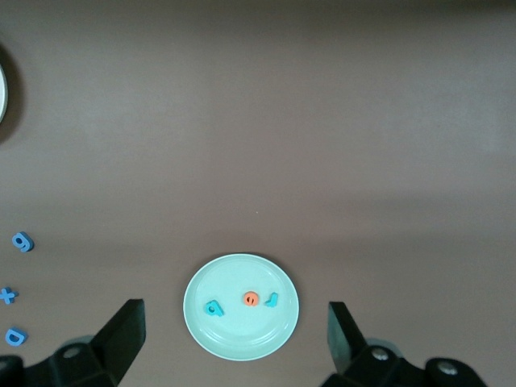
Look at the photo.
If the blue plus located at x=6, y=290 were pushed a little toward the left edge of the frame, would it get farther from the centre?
yes
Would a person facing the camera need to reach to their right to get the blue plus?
yes
